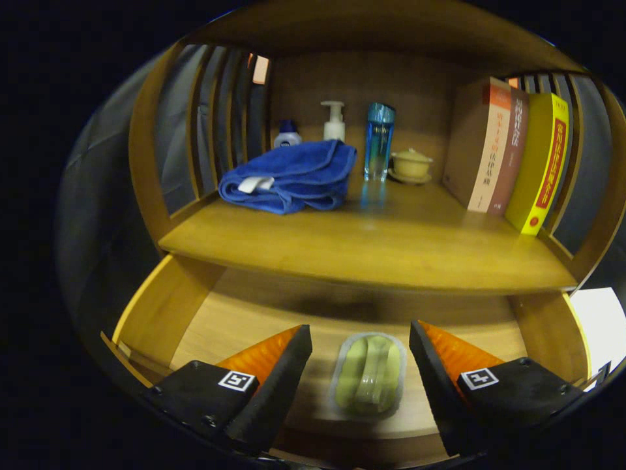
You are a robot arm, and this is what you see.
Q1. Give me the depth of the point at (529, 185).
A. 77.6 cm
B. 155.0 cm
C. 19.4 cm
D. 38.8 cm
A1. C

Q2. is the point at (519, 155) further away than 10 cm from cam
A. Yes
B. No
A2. A

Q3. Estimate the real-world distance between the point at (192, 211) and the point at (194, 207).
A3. 0.9 cm

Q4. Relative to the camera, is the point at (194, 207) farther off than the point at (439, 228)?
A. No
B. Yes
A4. B

